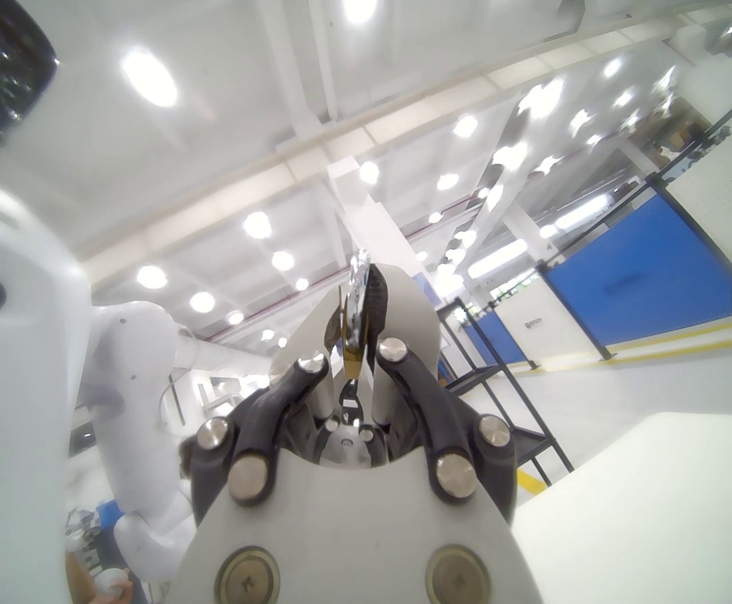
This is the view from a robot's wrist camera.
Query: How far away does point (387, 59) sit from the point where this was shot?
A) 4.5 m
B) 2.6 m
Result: B) 2.6 m
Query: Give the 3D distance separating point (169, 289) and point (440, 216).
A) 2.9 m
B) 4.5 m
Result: B) 4.5 m
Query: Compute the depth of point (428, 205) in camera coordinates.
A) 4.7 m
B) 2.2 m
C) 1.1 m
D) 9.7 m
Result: A) 4.7 m
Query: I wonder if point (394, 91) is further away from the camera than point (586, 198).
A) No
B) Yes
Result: A) No
